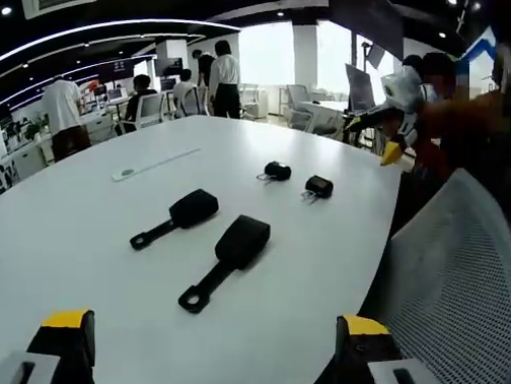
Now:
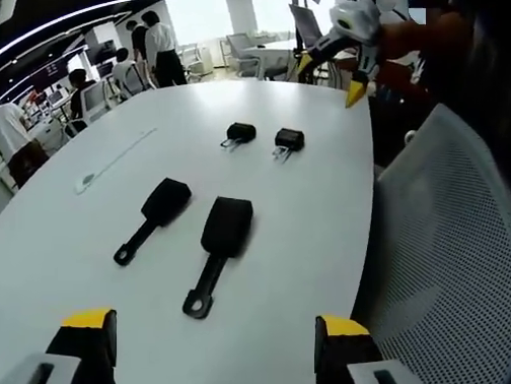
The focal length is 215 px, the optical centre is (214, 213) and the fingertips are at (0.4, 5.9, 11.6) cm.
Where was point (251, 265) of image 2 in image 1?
[257, 279]
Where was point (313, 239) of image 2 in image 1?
[319, 272]
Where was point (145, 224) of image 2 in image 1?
[168, 221]
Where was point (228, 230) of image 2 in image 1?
[242, 244]
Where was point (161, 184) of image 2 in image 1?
[193, 193]
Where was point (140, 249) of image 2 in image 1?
[156, 241]
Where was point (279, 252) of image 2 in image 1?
[284, 275]
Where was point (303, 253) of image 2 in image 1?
[306, 281]
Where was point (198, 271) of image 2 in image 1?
[203, 272]
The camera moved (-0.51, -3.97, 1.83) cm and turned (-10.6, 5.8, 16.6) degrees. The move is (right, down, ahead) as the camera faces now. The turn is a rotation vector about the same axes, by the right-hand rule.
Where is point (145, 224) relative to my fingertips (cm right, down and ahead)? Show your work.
Match in image 1: (168, 221)
Lens distortion: small
Corrected for the turn = (168, 221) rotated by (10.6, -5.8, -16.6) degrees = (143, 198)
Parallax in y = 198 − 224 = -26 px
Pixels from centre = 198 − 213 = -15 px
Depth = (focal length × move down − pixels from centre × move ahead) ÷ parallax = (215 × (-3.97) − (-15) × 1.83) ÷ (-26) = (-853.55 − (-27.45)) ÷ (-26) = -826.1 ÷ (-26) = 31.8 cm
Right of the camera ≈ -10.6 cm
Down from the camera ≈ 1.5 cm
From the fingertips = (right, down, depth) − fingertips = (-10.6, 1.5, 31.8) − (0.4, 5.9, 11.6) = (-11.0, -4.4, 20.2) cm
Is that point where the fingertips would close? no
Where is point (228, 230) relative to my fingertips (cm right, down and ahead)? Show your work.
Match in image 1: (242, 244)
Lens distortion: small
Corrected for the turn = (242, 244) rotated by (10.6, -5.8, -16.6) degrees = (222, 198)
Parallax in y = 198 − 230 = -32 px
Pixels from centre = 198 − 213 = -15 px
Depth = (focal length × move down − pixels from centre × move ahead) ÷ parallax = (215 × (-3.97) − (-15) × 1.83) ÷ (-32) = (-853.55 − (-27.45)) ÷ (-32) = -826.1 ÷ (-32) = 25.8 cm
Right of the camera = (x − centre x) × depth ÷ focal length = (228 − 214) × 25.8 ÷ 215 = 1.7 cm
Down from the camera = (y − centre y) × depth ÷ focal length = (230 − 213) × 25.8 ÷ 215 = 2.0 cm
From the fingertips = (right, down, depth) − fingertips = (1.7, 2.0, 25.8) − (0.4, 5.9, 11.6) = (1.3, -3.9, 14.2) cm
Is that point where the fingertips would close? no
